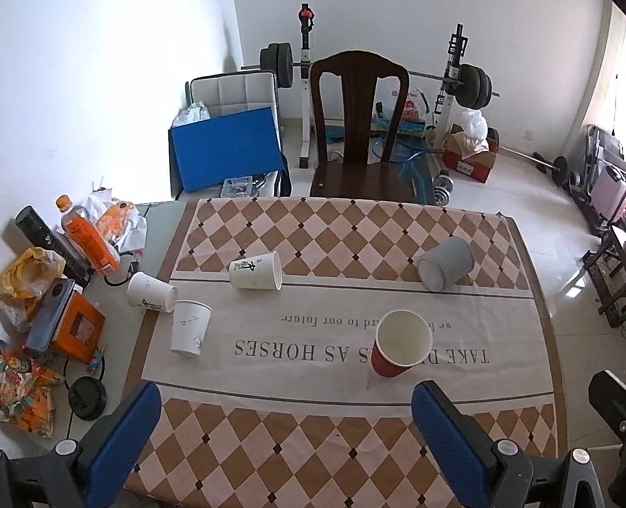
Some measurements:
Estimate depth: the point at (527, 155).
2.34 m or so.
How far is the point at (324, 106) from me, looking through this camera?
Approximately 2.33 m.
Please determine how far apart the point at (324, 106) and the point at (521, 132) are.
Estimated: 1.83 m.
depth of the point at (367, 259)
It's roughly 0.65 m from the lens.
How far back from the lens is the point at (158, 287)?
Approximately 0.54 m.
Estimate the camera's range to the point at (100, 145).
Depth: 0.69 m.
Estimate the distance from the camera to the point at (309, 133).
Maybe 2.22 m.
